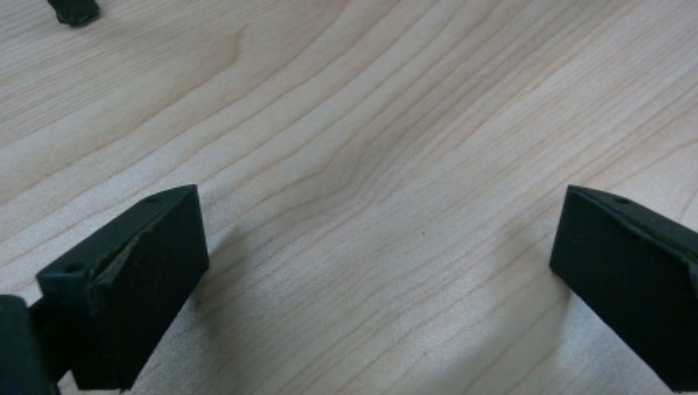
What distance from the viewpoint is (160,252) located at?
0.258 ft

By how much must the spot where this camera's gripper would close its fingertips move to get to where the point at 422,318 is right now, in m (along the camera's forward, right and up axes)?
(0.011, 0.016, -0.035)

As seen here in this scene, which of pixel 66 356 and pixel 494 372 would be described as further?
pixel 494 372

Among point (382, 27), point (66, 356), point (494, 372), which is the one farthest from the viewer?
point (382, 27)

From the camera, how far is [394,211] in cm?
14.1

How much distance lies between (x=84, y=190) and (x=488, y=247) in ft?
0.526

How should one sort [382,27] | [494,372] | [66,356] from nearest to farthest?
[66,356]
[494,372]
[382,27]

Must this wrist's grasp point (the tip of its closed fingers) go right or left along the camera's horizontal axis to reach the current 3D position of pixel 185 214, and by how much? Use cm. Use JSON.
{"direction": "left", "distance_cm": 5.0}

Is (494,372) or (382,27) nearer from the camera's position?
(494,372)

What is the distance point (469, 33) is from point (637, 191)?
104 mm

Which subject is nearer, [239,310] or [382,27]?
[239,310]

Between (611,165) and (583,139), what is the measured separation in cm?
1.6

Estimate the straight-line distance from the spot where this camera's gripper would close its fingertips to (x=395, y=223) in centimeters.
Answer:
2.7

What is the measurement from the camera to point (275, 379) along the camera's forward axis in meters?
0.117

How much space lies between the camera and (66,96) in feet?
0.527

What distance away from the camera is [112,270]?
65mm

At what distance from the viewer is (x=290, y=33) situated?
175mm

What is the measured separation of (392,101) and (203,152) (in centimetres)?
8.5

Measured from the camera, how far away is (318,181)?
0.145 metres

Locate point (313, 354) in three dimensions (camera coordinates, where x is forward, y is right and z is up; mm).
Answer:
(120, -12, -53)

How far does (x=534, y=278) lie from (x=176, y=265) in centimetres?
11.9

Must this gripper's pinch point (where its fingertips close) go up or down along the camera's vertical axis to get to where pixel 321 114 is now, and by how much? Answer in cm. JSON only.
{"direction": "up", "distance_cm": 4.4}

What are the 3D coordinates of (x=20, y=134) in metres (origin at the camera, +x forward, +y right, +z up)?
(0.153, -0.141, 0.027)

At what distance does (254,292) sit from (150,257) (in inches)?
2.26

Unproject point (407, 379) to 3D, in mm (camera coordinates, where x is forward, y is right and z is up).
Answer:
(118, 19, -60)

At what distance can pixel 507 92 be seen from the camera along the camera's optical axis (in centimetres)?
16.4

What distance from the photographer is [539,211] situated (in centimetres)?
14.1
